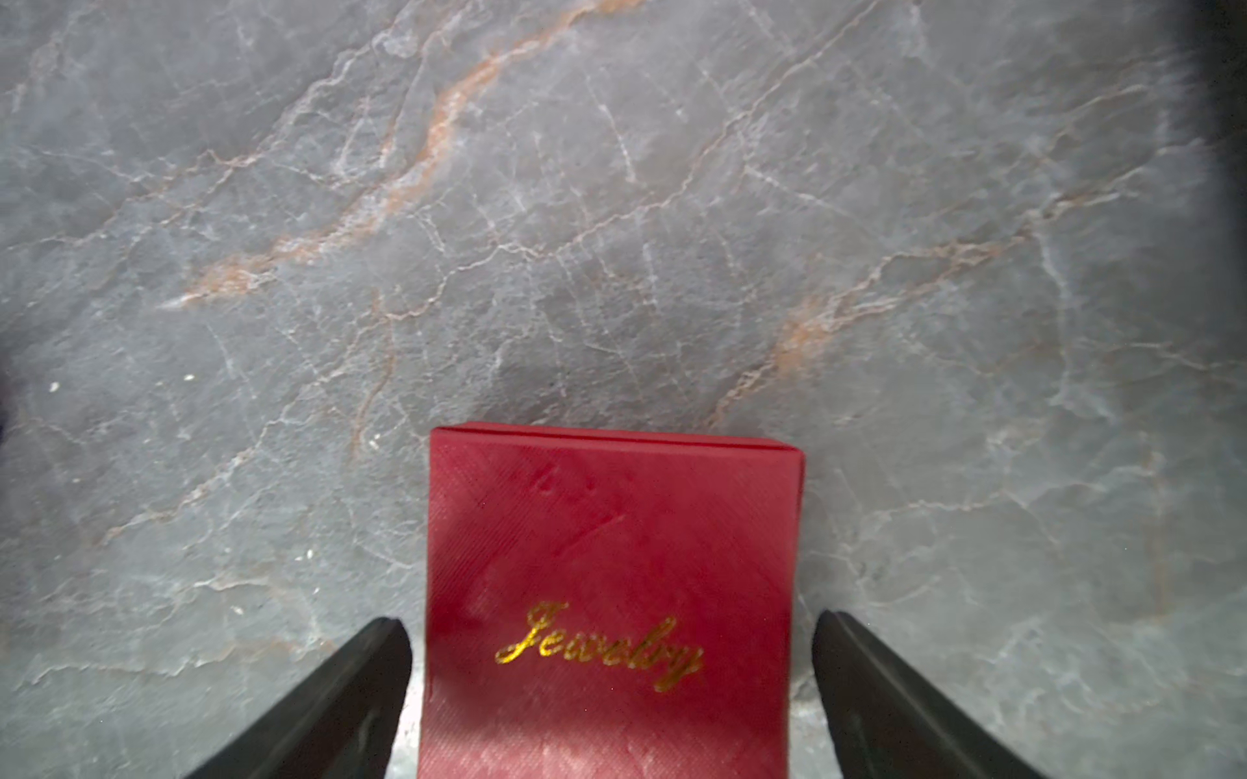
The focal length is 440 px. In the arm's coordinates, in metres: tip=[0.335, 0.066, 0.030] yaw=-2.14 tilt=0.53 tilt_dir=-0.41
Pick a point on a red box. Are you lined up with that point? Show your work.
Red box: pixel (612, 547)
Where the gripper would land: (613, 636)
Error right in the image ≈ 0.000 m
Error up in the image ≈ 0.018 m
Image right, in the arm's axes = (cos(yaw), sin(yaw)) = (cos(-2.14), sin(-2.14)) = (-0.539, -0.842)
Image up, in the arm's axes = (-sin(yaw), cos(yaw)) = (0.842, -0.539)
Move = error right × image right + error up × image up = 0.000 × (-0.539, -0.842) + 0.018 × (0.842, -0.539) = (0.015, -0.010) m
New position = tip + move = (0.335, 0.066) + (0.015, -0.010) = (0.350, 0.056) m
Distance to move = √(0.015² + (-0.010)²) = 0.018 m
Lined up (within 0.02 m)? 0.018 < 0.02, so yes
